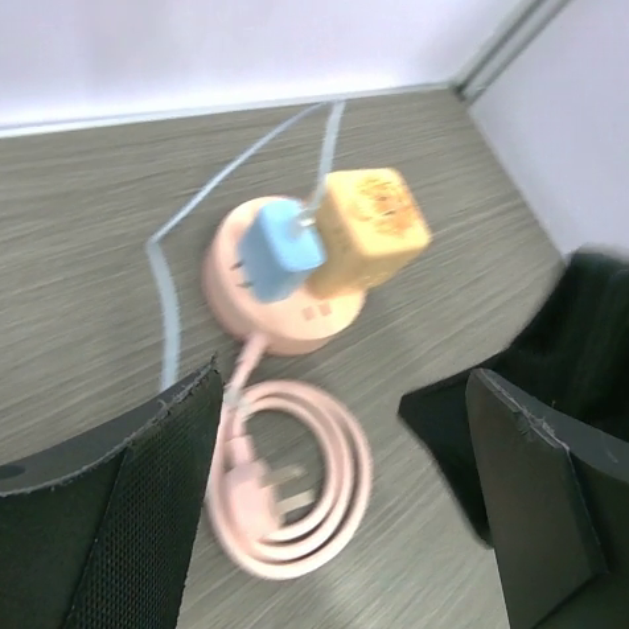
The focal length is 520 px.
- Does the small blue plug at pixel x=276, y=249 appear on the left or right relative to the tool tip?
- left
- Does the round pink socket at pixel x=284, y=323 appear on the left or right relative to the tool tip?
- left
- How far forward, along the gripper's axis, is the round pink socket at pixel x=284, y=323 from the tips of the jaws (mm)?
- 109 mm
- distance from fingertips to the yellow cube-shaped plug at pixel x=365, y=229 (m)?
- 0.150 m
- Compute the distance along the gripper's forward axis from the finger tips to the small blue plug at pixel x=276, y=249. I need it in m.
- 0.118 m
